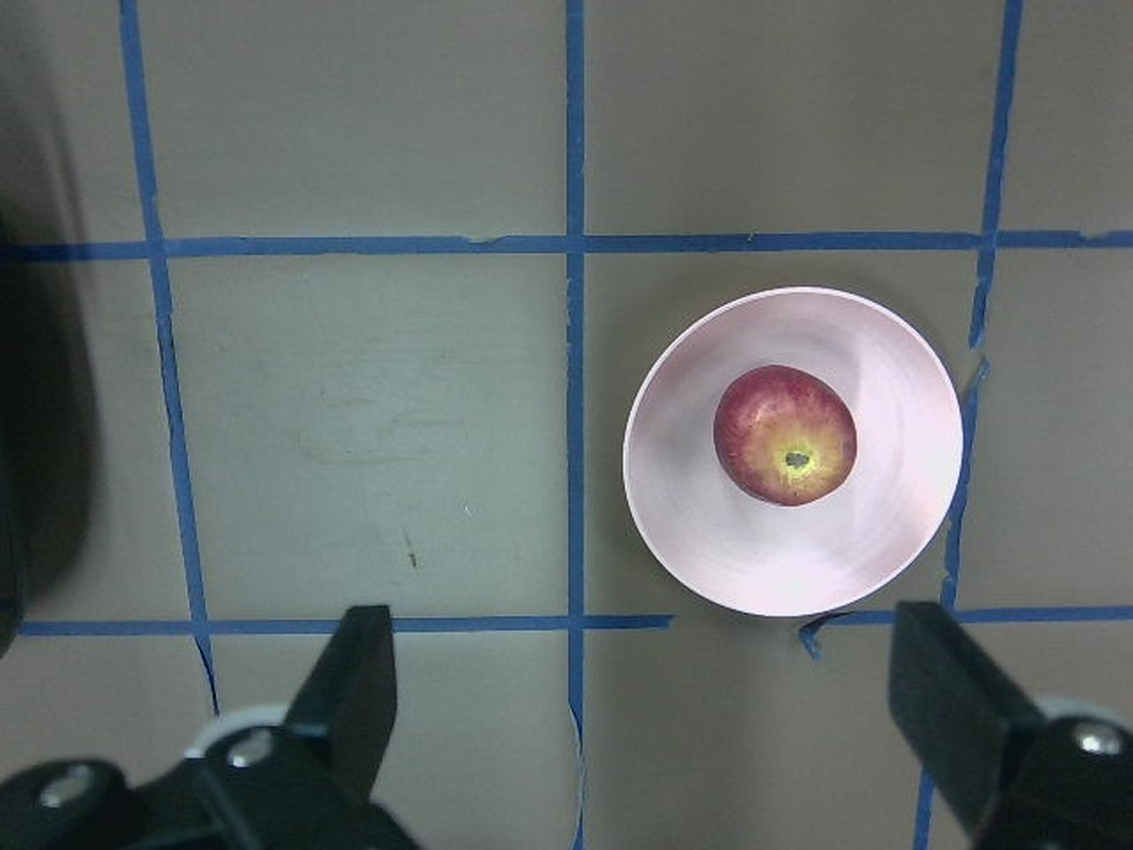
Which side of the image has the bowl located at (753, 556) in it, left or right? right
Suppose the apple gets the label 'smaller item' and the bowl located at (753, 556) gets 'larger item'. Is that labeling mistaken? no
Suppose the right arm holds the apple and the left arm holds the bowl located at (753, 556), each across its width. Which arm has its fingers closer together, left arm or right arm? right arm
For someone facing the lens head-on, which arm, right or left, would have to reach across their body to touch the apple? right
